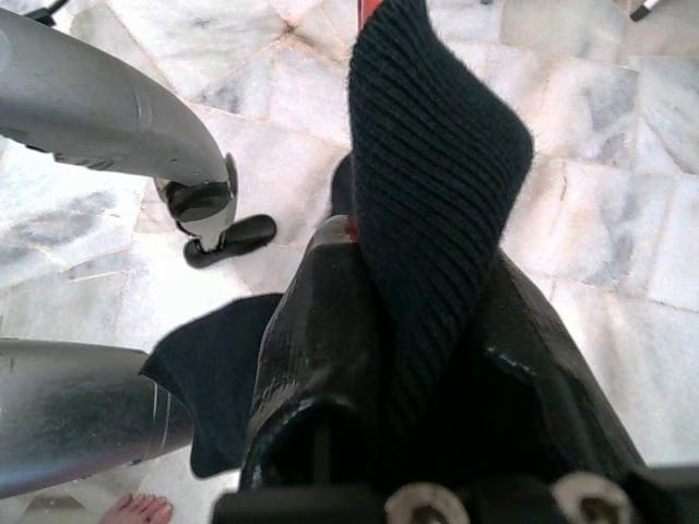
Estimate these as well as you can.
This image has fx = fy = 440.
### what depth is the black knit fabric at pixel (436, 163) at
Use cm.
5.7

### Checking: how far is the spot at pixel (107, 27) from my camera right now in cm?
103.0

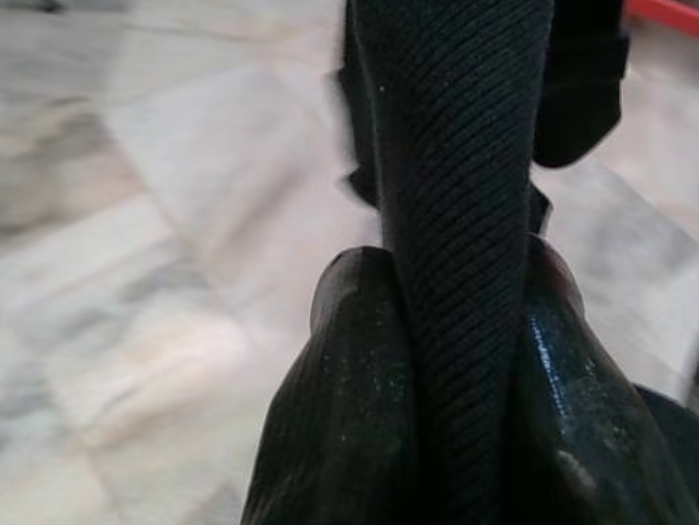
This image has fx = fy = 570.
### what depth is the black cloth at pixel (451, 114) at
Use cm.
6.1

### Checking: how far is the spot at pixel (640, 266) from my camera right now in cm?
82.0

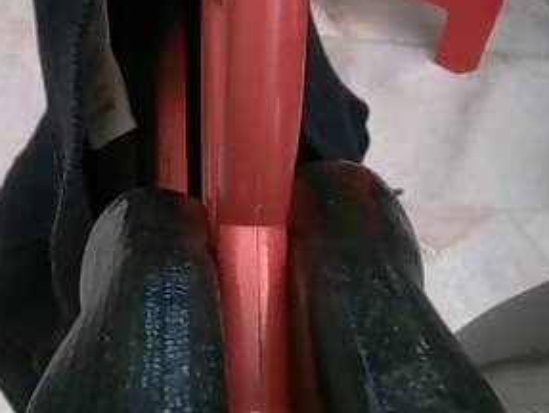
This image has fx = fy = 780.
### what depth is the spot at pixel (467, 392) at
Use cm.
6.4

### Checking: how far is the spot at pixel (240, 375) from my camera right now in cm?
7.3

